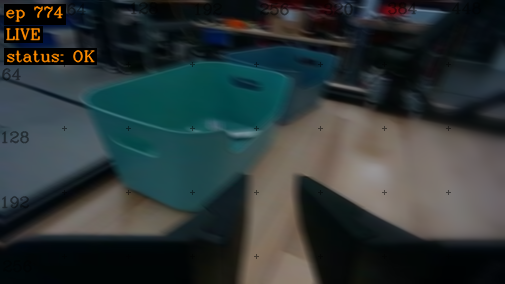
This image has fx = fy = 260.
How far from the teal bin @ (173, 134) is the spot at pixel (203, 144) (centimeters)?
2.9 cm
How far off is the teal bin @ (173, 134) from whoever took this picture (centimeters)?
23.2 cm
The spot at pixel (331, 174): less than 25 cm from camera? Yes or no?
no
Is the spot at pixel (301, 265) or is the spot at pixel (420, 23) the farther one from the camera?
the spot at pixel (420, 23)
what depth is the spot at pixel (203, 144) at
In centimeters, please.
24.4 cm
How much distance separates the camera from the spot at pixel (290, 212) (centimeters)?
32.0 cm
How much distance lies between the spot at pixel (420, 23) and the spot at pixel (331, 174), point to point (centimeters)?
233.8 cm
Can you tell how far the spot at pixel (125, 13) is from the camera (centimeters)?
367.3 cm
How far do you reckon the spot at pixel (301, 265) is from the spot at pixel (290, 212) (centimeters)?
7.3 cm
